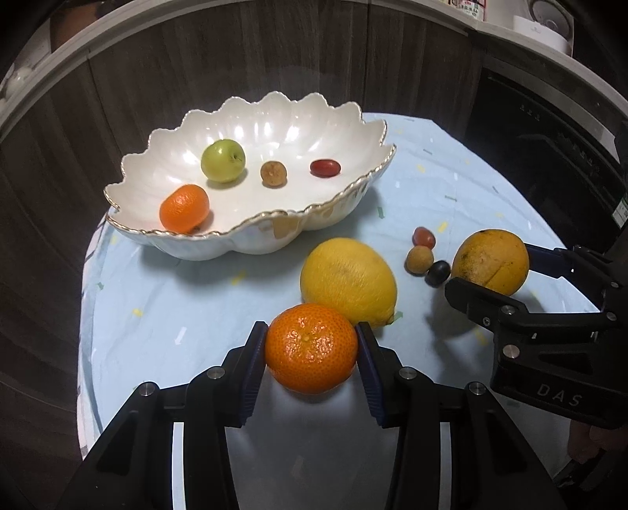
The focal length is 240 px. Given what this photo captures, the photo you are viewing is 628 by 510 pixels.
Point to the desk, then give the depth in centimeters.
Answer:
[156, 297], 16.6 centimeters

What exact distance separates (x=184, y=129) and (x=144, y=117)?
9.00 inches

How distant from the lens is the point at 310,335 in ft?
0.331

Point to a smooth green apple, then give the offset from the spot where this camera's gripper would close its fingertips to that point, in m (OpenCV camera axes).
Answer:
(222, 161), offset (-0.088, -0.141, 0.083)

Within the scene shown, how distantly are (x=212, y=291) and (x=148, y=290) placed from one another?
62mm

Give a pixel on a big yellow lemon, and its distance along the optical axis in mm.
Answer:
[349, 281], 128 mm

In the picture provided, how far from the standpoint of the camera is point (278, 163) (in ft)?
0.739

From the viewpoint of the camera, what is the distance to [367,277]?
5.03 inches

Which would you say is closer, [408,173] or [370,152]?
[370,152]

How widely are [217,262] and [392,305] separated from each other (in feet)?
0.450

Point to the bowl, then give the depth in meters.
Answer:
[251, 219], 0.118 meters

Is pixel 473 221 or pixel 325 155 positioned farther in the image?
pixel 325 155

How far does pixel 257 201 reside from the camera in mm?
224

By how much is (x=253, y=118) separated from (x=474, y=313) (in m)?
0.338

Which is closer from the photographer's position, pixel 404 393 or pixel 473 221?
pixel 404 393

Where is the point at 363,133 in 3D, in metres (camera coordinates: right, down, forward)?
(0.056, -0.144, 0.227)

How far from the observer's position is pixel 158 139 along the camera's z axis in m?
0.229

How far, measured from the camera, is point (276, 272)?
0.182 metres

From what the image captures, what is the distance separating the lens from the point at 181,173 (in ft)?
0.820

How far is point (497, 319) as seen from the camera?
0.083 metres

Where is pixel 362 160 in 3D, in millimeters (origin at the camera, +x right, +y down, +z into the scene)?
(51, -107, 220)
